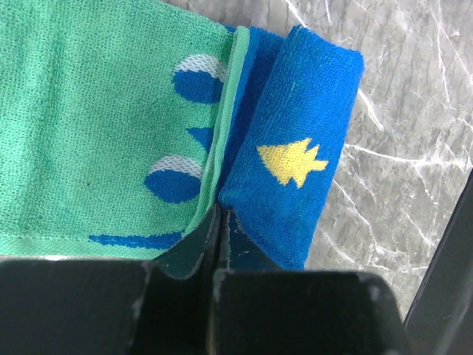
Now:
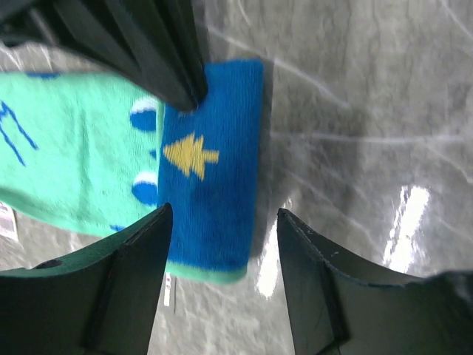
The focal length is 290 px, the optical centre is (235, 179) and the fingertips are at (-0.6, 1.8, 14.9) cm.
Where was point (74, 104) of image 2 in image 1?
[38, 18]
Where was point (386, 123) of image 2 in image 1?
[399, 146]
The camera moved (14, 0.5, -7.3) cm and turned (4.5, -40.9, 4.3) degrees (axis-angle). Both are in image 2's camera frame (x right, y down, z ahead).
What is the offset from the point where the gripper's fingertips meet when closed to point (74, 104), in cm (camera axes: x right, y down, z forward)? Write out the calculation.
In image 1: (38, 18)
Lens distortion: small
With the camera's turn undone = (38, 18) rotated by (-4.5, 40.9, -4.3) degrees = (263, 77)
Disparity in x = 263 - 74 = 189 px
Pixels from centre = 263 - 235 = 28 px
Depth = (focal length * move right - pixels from centre * move ahead) / disparity = (290 * 14 - 28 * (-7.3)) / 189 = (4060 - (-204.4)) / 189 = 4264.4 / 189 = 22.6 cm
Right of the camera = (x - centre x) * depth / focal length = (74 - 235) * 22.6 / 290 = -12.5 cm
Down from the camera = (y - centre y) * depth / focal length = (104 - 179) * 22.6 / 290 = -5.8 cm
Offset = (right, down, depth) - fingertips = (-12.5, -5.8, 22.6) - (-0.6, 1.8, 14.9) = (-11.9, -7.6, 7.7) cm
Would closing now pinch that exact spot? no
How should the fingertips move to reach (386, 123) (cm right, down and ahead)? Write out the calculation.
In image 1: (399, 146)
Lens distortion: small
With the camera's turn undone = (399, 146) rotated by (-4.5, 40.9, -4.3) degrees = (1023, 91)
Disparity in x = 1023 - 386 = 637 px
Pixels from centre = 1023 - 235 = 788 px
Depth = (focal length * move right - pixels from centre * move ahead) / disparity = (290 * 14 - 788 * (-7.3)) / 637 = (4060 - (-5752.4)) / 637 = 9812.4 / 637 = 15.4 cm
Right of the camera = (x - centre x) * depth / focal length = (386 - 235) * 15.4 / 290 = 8.0 cm
Down from the camera = (y - centre y) * depth / focal length = (123 - 179) * 15.4 / 290 = -3.0 cm
Offset = (right, down, depth) - fingertips = (8.0, -3.0, 15.4) - (-0.6, 1.8, 14.9) = (8.6, -4.8, 0.5) cm
Would closing now pinch that exact spot? no
